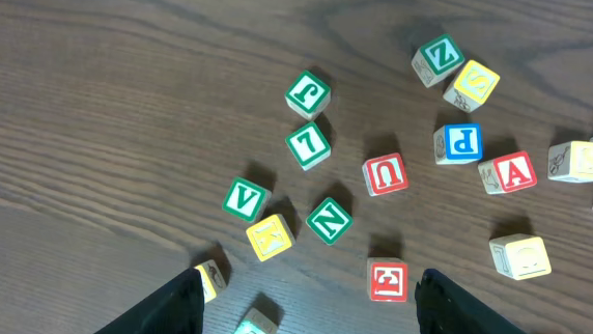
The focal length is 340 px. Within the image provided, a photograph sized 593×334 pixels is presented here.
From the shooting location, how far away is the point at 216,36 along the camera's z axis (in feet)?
1.121

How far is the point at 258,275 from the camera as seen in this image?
30.9 cm

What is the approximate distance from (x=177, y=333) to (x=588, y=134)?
0.371 m

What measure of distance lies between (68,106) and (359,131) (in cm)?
29.4

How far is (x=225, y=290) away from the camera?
1.017 feet

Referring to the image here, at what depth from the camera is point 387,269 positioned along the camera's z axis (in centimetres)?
27.0

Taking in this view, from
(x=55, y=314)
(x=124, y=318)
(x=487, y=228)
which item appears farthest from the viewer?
(x=55, y=314)

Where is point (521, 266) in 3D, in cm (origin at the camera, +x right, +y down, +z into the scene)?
(18.0, 7.9, 26.0)

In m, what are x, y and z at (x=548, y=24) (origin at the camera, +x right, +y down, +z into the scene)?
(0.241, -0.136, 0.311)

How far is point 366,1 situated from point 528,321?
0.329 metres

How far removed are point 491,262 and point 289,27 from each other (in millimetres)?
290

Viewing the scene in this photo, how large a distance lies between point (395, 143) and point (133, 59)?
0.903 ft

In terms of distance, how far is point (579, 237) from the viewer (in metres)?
0.286

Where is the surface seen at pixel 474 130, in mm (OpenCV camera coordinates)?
(149, -31, 276)

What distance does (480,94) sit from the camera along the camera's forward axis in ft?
0.916

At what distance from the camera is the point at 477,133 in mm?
276

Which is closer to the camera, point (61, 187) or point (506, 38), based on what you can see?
point (506, 38)

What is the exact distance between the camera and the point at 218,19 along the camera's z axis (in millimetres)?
344

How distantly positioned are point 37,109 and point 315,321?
0.348 m

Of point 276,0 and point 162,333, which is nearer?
point 162,333

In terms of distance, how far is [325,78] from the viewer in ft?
1.068

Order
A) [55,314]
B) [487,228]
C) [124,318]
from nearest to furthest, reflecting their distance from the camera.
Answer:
[124,318] < [487,228] < [55,314]
